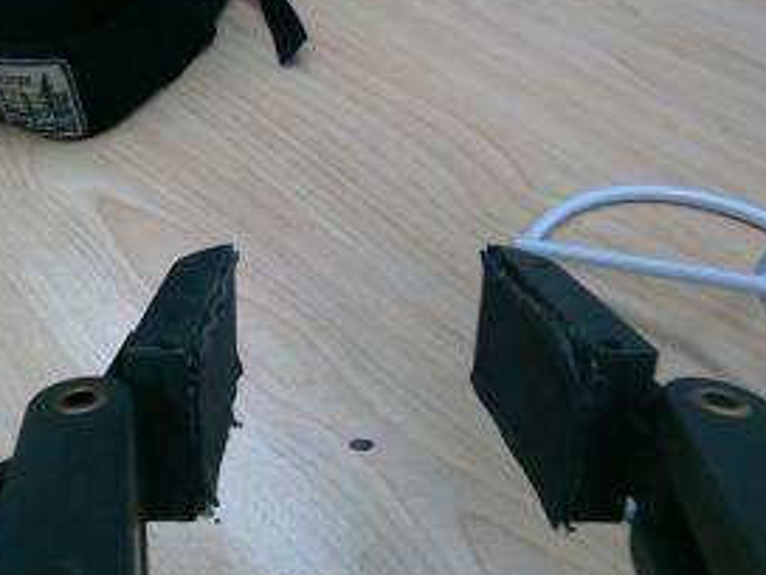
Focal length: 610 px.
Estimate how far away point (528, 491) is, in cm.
15.6
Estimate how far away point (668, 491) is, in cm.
6.6
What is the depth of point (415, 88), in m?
0.27
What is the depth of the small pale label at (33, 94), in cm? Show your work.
True size ≈ 2.7 cm
Endpoints: (33, 60), (33, 131)
Apparent size = 131 − 60 = 71 px
Distance = focal length × true size ÷ apparent size = 610 × 2.7 ÷ 71 = 23.2 cm
